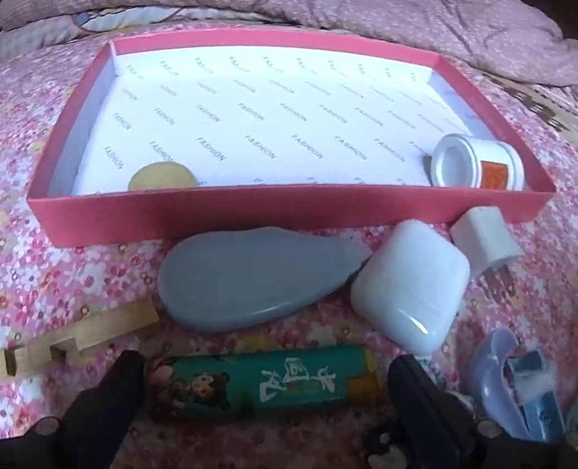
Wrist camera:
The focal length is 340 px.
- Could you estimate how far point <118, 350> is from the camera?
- 10.9 cm
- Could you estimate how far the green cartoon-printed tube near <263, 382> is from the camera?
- 10.2 cm
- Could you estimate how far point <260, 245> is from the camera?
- 13.1 cm
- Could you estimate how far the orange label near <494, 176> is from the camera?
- 15.2 cm
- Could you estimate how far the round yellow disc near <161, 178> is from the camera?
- 14.5 cm
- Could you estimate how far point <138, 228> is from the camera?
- 12.9 cm
